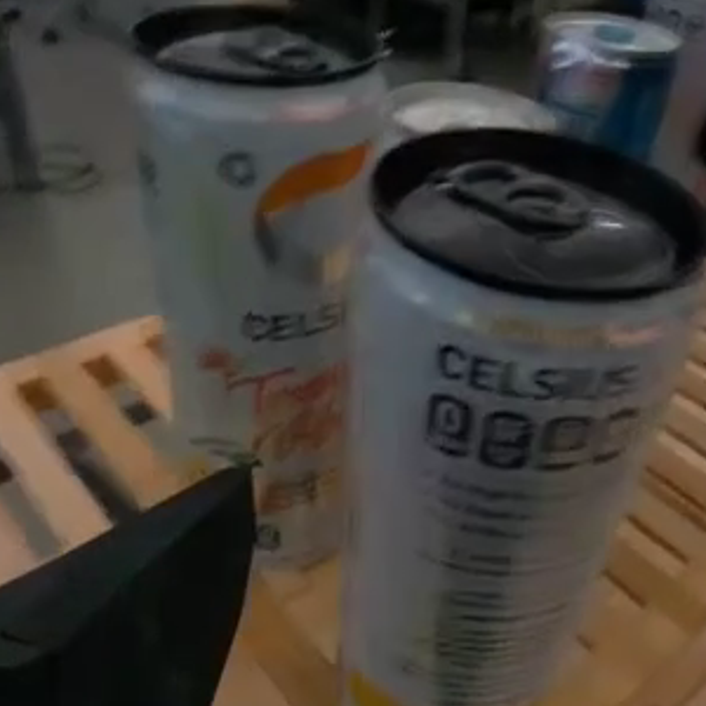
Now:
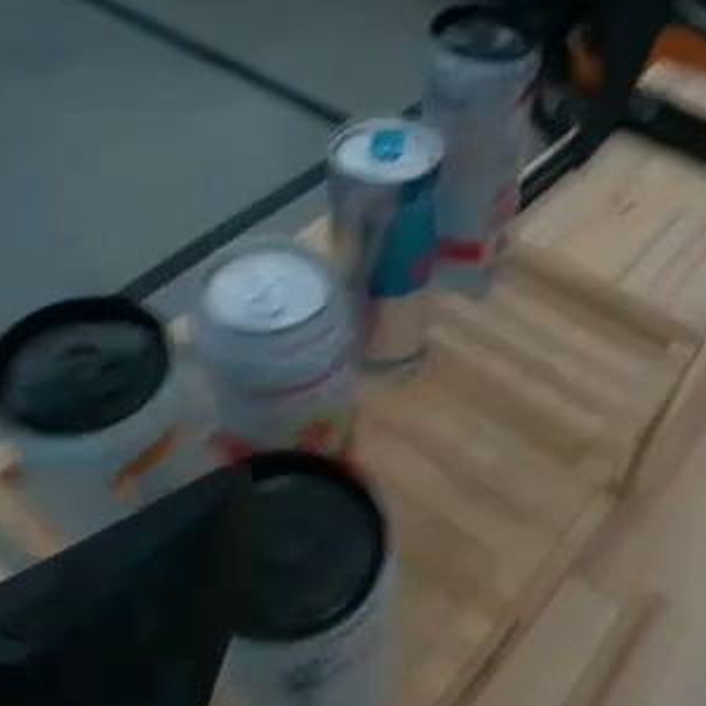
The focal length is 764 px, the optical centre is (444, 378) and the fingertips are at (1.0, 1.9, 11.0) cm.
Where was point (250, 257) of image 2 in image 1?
[449, 100]
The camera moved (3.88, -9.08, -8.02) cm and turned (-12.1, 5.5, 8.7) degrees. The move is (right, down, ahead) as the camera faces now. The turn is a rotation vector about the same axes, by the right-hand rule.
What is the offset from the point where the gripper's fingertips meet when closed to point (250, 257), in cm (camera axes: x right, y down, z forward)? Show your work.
Match in image 1: (449, 100)
Lens distortion: small
Without the rotation = (449, 100) rotated by (12.1, -5.5, -8.7) degrees = (312, -95)
Parallax in y = -95 - 257 = -352 px
Pixels from centre = -95 - 378 = -473 px
Depth = (focal length * move down - pixels from centre * move ahead) / parallax = (764 * (-9.08) - (-473) * (-8.02)) / (-352) = (-6937.12 - 3793.46) / (-352) = -10730.58 / (-352) = 30.5 cm
Right of the camera = (x - centre x) * depth / focal length = (250 - 444) * 30.5 / 764 = -7.7 cm
Down from the camera = (y - centre y) * depth / focal length = (257 - 378) * 30.5 / 764 = -4.8 cm
From the fingertips = (right, down, depth) - fingertips = (-7.7, -4.8, 30.5) - (1.0, 1.9, 11.0) = (-8.7, -6.7, 19.5) cm
Would the fingertips close on that exact spot? no
